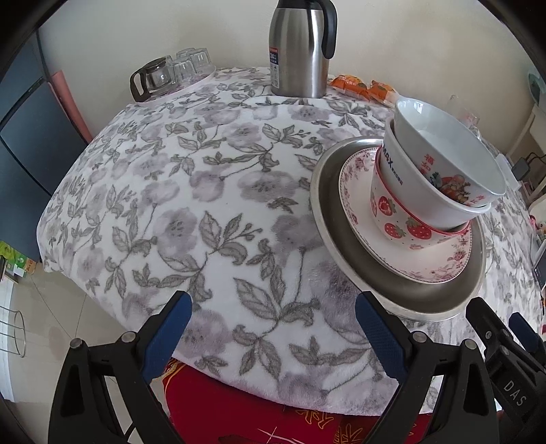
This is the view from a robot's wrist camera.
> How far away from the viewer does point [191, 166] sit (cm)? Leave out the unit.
29.4
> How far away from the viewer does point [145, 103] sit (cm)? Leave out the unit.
42.1
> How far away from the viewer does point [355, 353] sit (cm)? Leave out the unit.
17.4
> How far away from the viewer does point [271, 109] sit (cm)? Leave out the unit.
34.4
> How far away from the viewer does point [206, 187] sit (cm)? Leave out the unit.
27.3
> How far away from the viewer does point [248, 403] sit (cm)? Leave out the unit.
15.8
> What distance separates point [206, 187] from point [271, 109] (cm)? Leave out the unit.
20.5
